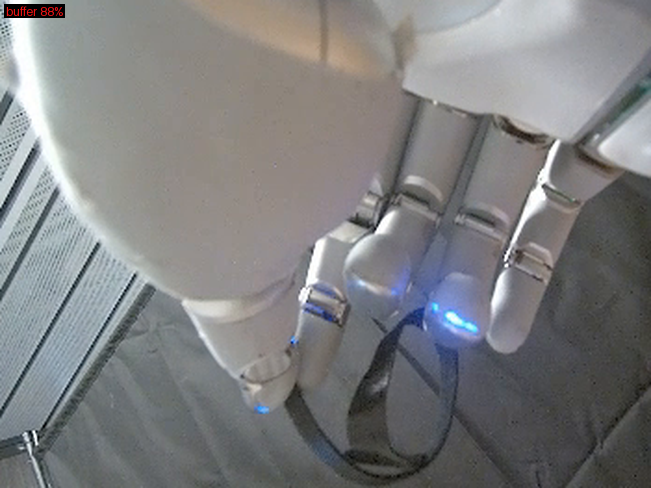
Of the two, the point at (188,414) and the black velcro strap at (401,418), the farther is the point at (188,414).
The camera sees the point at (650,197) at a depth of 0.44 m.
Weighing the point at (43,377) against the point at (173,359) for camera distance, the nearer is the point at (173,359).
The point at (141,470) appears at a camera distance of 0.97 m.
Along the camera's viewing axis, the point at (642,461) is 0.44 m out.
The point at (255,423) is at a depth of 0.81 m.
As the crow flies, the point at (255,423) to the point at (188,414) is 0.17 m.
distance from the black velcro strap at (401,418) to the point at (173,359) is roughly 0.51 m
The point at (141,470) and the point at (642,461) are 0.91 m apart.
